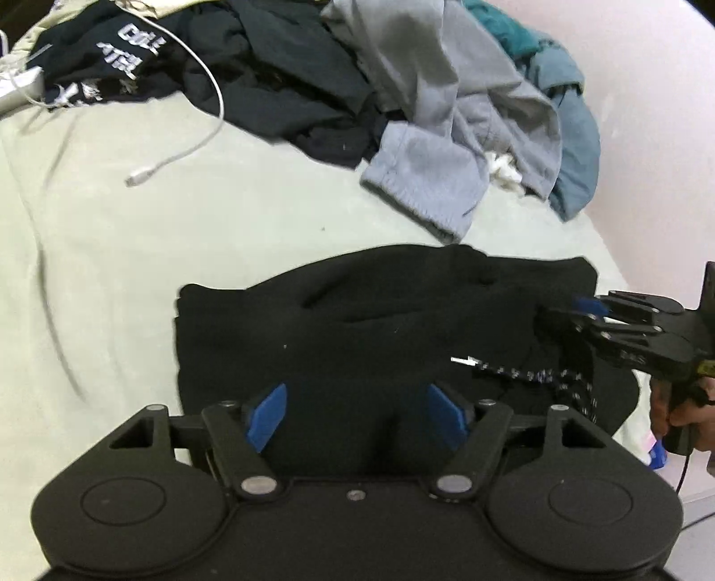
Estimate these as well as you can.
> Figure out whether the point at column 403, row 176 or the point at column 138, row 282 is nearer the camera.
the point at column 138, row 282
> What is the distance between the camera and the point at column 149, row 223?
about 23.6 cm
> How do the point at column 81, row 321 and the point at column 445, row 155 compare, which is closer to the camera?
the point at column 81, row 321
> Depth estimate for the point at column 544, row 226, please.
about 57.3 cm
